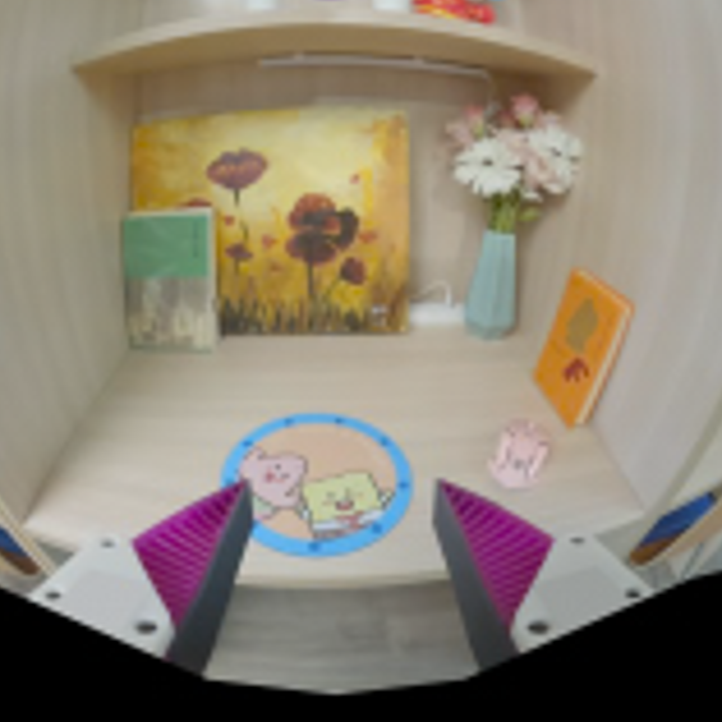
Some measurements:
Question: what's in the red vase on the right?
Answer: the vase is actually a light blue-green, and it holds pink and white flowers.

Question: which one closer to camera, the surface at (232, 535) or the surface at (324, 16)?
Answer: the surface at (232, 535)

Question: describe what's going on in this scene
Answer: a gripper with purple ridged fingers is reaching toward a light wooden desk nook. on the desk there's a round mat with cartoon characters, a small pink object, an orange book and a green and grey book. a floral painting and a vase of flowers stand along the back.

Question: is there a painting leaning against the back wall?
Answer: yes, there's a yellow painting propped up at the back.

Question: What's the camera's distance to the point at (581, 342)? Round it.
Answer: 49 centimetres

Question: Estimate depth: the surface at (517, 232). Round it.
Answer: 72 centimetres

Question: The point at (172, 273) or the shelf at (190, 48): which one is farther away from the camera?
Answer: the point at (172, 273)

